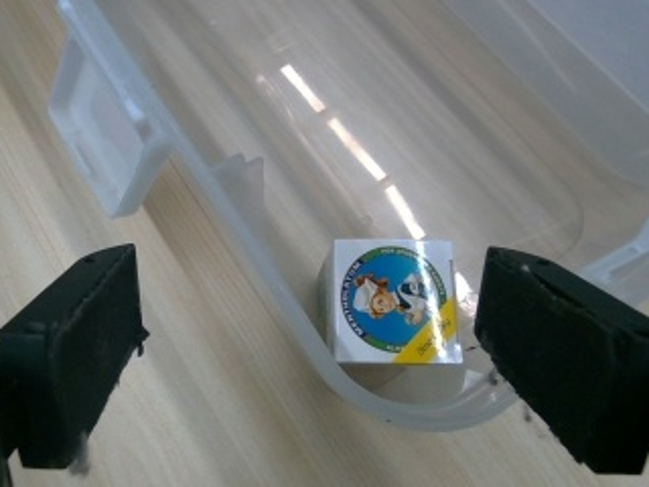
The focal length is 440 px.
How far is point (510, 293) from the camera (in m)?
0.085
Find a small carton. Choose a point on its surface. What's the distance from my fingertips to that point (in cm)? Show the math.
Where the fingertips would meet: at (304, 268), depth ≈ 11.2 cm
Small carton: at (388, 276), depth ≈ 16.0 cm
Forward = object depth − fingertip depth = 16.0 − 11.2 = 4.8 cm
Right of the fingertips ≈ 3.4 cm
Down from the fingertips ≈ 0.6 cm
Distance = √(forward² + right² + down²) = √(4.8² + 3.4² + 0.6²) = 5.9 cm
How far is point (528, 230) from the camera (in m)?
0.238
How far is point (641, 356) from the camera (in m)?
0.061
